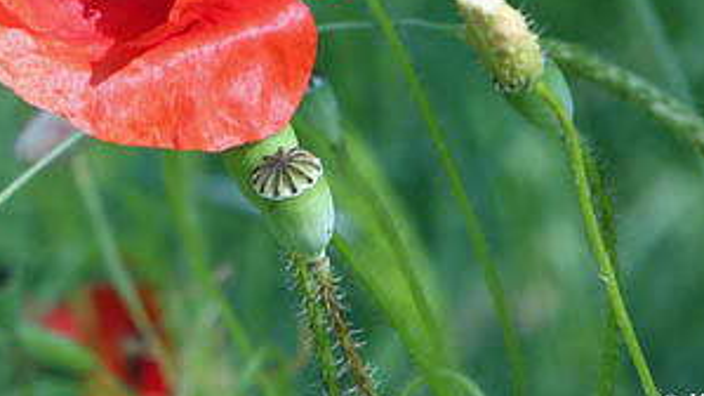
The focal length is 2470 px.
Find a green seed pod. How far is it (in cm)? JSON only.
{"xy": [286, 192], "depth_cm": 30.6}
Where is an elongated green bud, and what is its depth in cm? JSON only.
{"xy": [512, 55], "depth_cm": 29.9}
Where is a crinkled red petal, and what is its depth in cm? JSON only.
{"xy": [151, 86], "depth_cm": 31.9}
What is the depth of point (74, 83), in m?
0.328
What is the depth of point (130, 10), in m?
0.360
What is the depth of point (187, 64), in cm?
32.1
